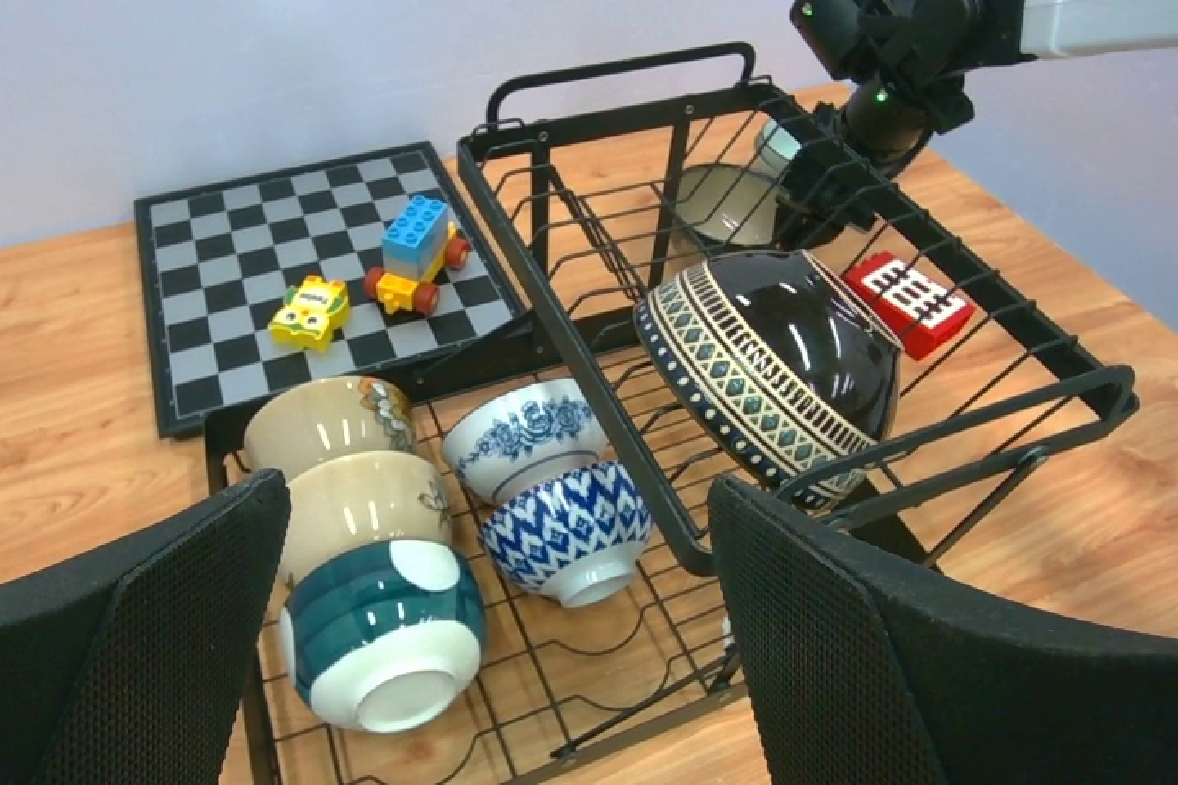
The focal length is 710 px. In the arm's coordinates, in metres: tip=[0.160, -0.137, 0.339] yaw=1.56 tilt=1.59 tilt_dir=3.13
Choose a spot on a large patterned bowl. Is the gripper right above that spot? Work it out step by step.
Large patterned bowl: at (776, 352)
Going straight down, the gripper lands: below the image
Error right in the image ≈ 0.094 m
Error up in the image ≈ 0.085 m
Image right, in the arm's axes = (cos(yaw), sin(yaw)) = (cos(1.56), sin(1.56)) = (0.011, 1.000)
Image up, in the arm's axes = (-sin(yaw), cos(yaw)) = (-1.000, 0.011)
Move = error right · image right + error up · image up = 0.094 · (0.011, 1.000) + 0.085 · (-1.000, 0.011) = (-0.084, 0.095) m
Target = tip + move = (0.160, -0.137) + (-0.084, 0.095) = (0.076, -0.042) m
Length of the move = √((-0.084)² + 0.095²) = 0.127 m
Lined up (within 0.02 m)? 0.127 ≥ 0.02, so no
